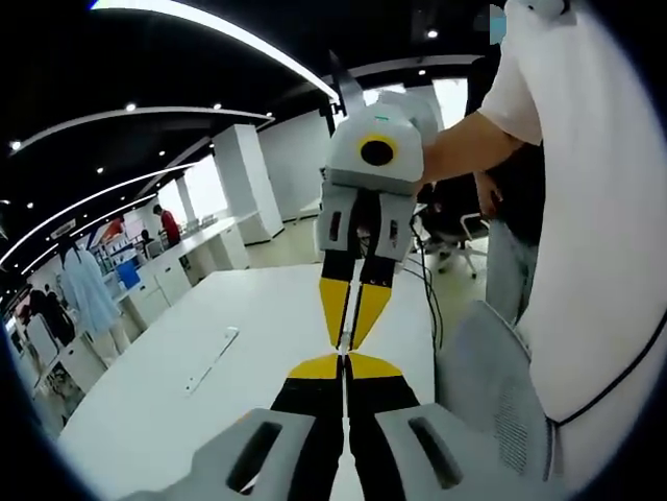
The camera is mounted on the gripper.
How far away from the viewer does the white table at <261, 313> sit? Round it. Approximately 28 in.
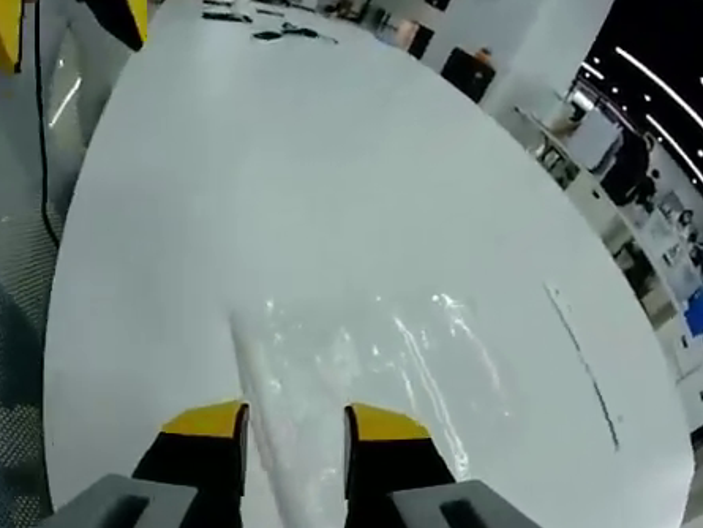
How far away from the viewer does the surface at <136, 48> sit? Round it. Approximately 4 in.
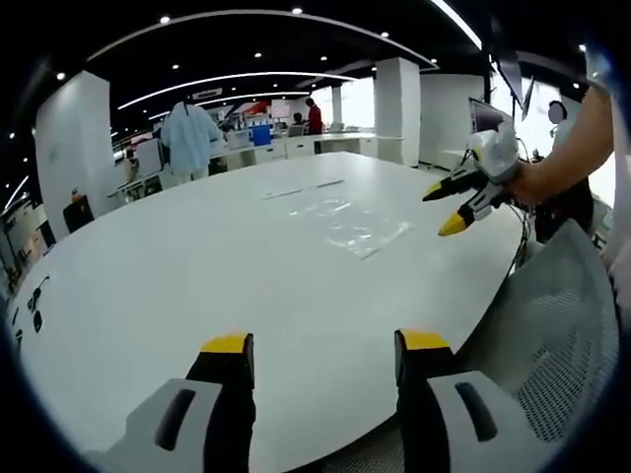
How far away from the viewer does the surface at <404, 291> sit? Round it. Approximately 10 in.
